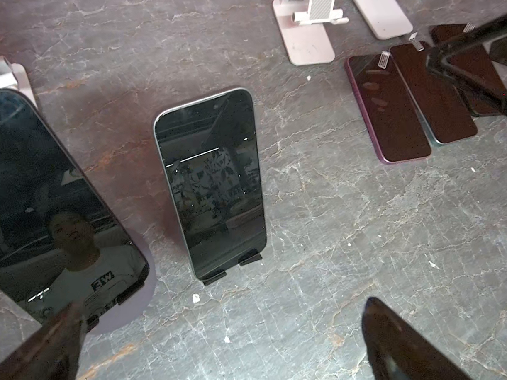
Grasp planning: width of the smaller phone @ x=211, y=184? about 6.9 cm
I need to know which of the large phone @ x=1, y=201 and the smaller phone @ x=211, y=184 is farther from the camera. the smaller phone
Could you tell me how far apart the smaller phone @ x=211, y=184 and the large phone @ x=1, y=201 really are? about 12.3 cm
